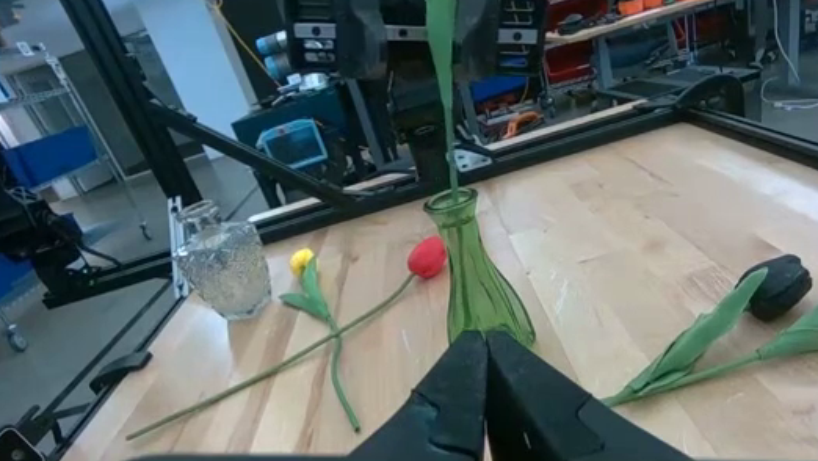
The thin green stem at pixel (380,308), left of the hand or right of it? left
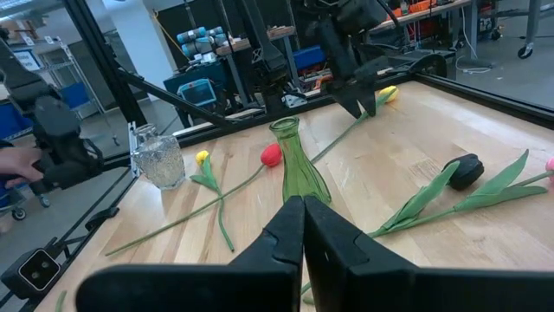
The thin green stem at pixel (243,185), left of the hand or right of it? left
